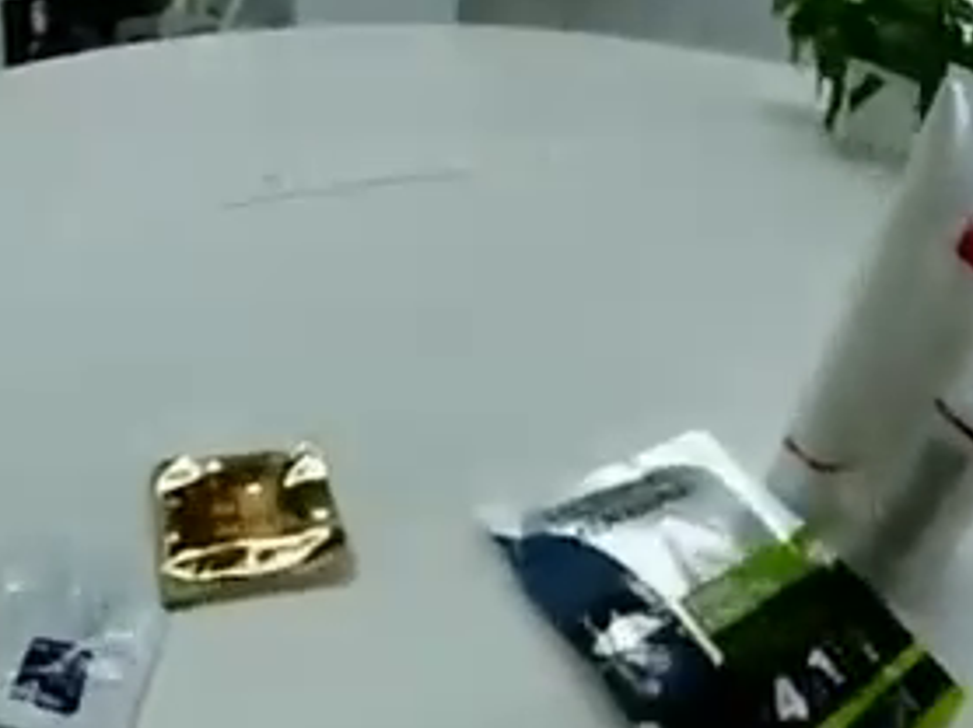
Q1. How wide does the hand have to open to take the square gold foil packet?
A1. 0.063 meters.

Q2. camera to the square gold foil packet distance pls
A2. 0.252 meters.

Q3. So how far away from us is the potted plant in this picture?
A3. 0.684 meters.

